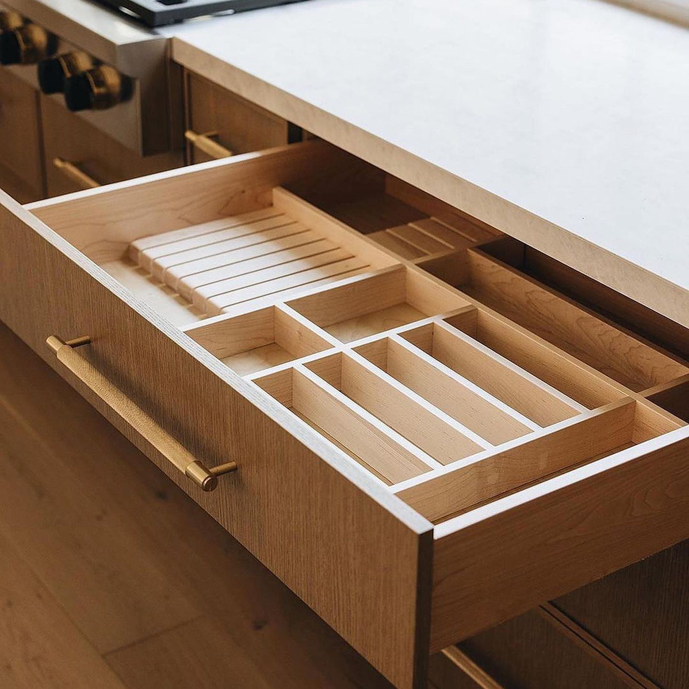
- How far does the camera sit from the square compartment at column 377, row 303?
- 2.26 metres
